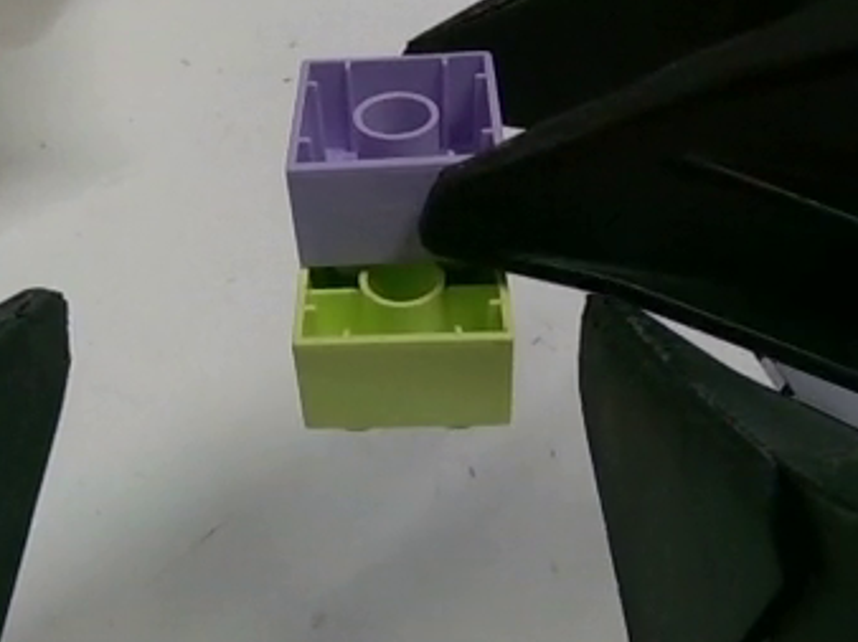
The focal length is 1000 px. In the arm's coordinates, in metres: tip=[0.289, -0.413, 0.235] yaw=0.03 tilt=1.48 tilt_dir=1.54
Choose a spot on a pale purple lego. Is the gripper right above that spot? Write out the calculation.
Pale purple lego: at (382, 123)
Going straight down, the gripper lands at: (318, 314)
Error right in the image ≈ 0.003 m
Error up in the image ≈ 0.029 m
Image right, in the arm's axes = (cos(yaw), sin(yaw)) = (cos(0.03), sin(0.03)) = (1.000, 0.030)
Image up, in the arm's axes = (-sin(yaw), cos(yaw)) = (-0.030, 1.000)
Move = error right × image right + error up × image up = 0.003 × (1.000, 0.030) + 0.029 × (-0.030, 1.000) = (0.002, 0.029) m
New position = tip + move = (0.289, -0.413) + (0.002, 0.029) = (0.291, -0.384) m
Distance to move = √(0.002² + 0.029²) = 0.029 m
Lined up (within 0.02 m)? 0.029 ≥ 0.02, so no
